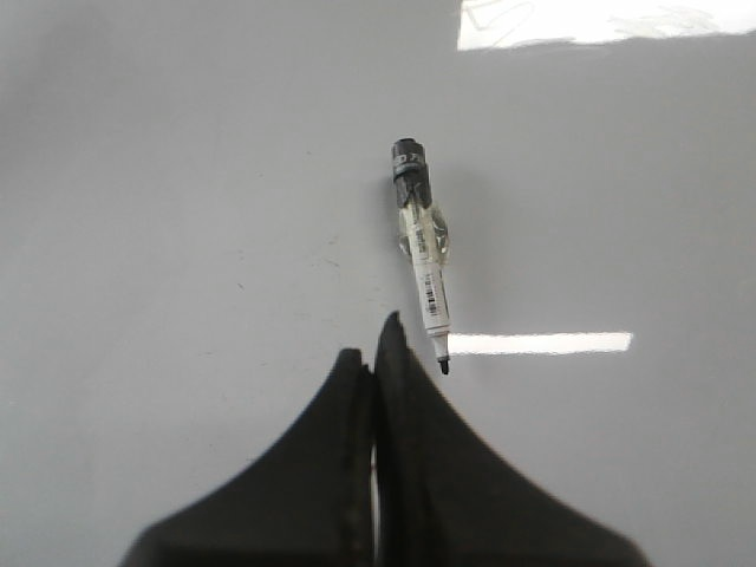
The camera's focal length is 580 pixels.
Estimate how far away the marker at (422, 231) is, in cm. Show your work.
True span: about 12.8 cm
Edges: (412, 140), (438, 361)
Span in pixels = sqrt((438 - 412)^2 + (361 - 140)^2) = 223 px
Distance from the camera = focal length * true span / span in pixels = 580 * 12.8 / 223 = 33.3 cm
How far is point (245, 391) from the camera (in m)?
0.34
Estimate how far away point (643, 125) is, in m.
0.36
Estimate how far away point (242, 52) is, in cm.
38.6
